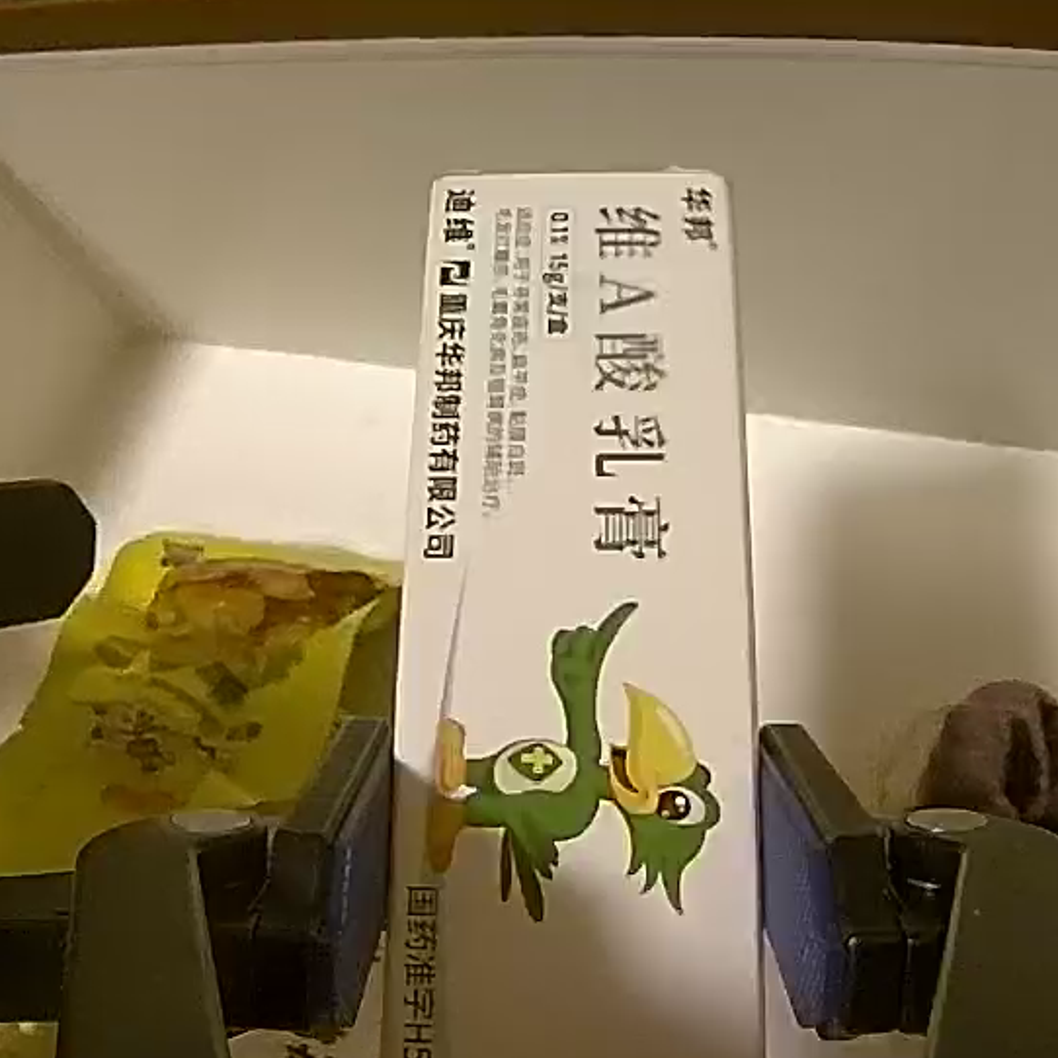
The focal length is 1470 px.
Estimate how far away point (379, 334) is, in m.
0.324
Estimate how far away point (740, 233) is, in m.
0.243
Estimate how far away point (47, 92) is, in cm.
28.1
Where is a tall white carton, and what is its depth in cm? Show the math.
Pixel: (588, 582)
Opposite edges: (401, 667), (756, 667)
Size in pixels = 756 − 401 = 355 px
Real size ≈ 3.4 cm
Depth = focal length × real size / size in pixels = 1470 × 3.4 / 355 = 14.1 cm
